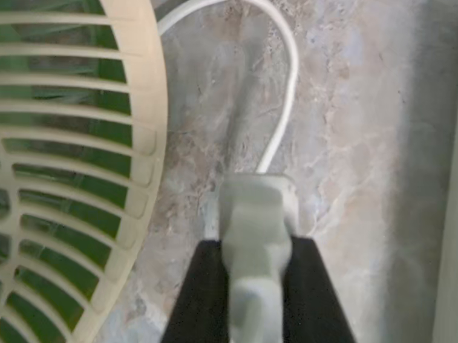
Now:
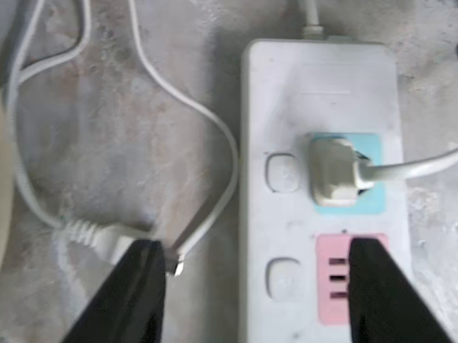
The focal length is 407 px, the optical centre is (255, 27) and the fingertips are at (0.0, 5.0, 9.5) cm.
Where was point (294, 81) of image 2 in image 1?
out of view
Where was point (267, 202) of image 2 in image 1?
out of view
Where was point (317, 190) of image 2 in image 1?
out of view
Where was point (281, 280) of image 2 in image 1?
out of view
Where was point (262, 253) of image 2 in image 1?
out of view
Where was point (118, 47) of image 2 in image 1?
out of view
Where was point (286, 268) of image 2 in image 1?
out of view
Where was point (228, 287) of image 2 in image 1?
[412, 329]
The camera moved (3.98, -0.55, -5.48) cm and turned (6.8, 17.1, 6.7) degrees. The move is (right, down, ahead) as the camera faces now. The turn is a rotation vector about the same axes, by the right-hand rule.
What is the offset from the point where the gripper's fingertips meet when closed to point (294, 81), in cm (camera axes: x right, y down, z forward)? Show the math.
Match in image 1: out of view, so can't triangulate
Depth by eye ≈ 20.0 cm
Right of the camera ≈ 1.9 cm
Down from the camera ≈ 2.5 cm
Offset = (right, down, depth) − fingertips = (1.9, 2.5, 20.0) − (0.0, 5.0, 9.5) = (1.9, -2.5, 10.5) cm
Between the fingers? no
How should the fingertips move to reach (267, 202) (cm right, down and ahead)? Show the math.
Match in image 1: out of view, so can't triangulate
Depth by eye ≈ 18.5 cm
Right of the camera ≈ 0.5 cm
Down from the camera ≈ 7.5 cm
Offset = (right, down, depth) − fingertips = (0.5, 7.5, 18.5) − (0.0, 5.0, 9.5) = (0.5, 2.5, 9.0) cm
Between the fingers? no
